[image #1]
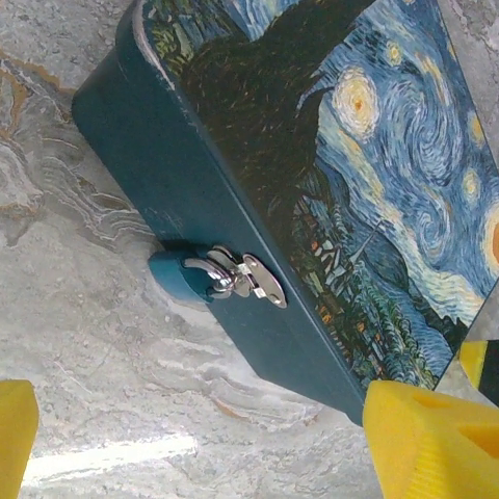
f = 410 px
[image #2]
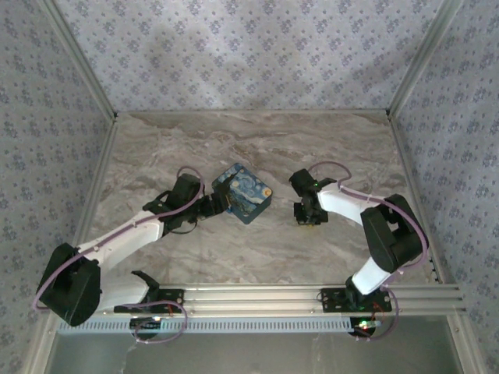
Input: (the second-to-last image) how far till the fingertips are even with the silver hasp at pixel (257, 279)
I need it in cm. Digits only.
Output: 5
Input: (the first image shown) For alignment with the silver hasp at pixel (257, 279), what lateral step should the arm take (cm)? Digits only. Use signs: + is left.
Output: -2
